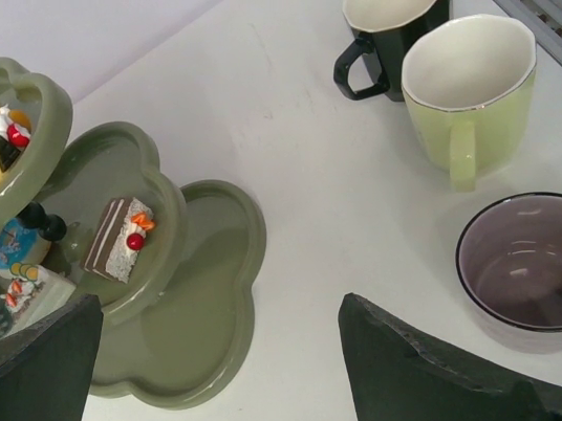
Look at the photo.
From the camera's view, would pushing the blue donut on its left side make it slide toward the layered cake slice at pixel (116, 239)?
Yes

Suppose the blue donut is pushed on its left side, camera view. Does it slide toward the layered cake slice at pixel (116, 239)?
Yes

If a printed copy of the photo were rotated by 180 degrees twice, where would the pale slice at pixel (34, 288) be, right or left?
Left

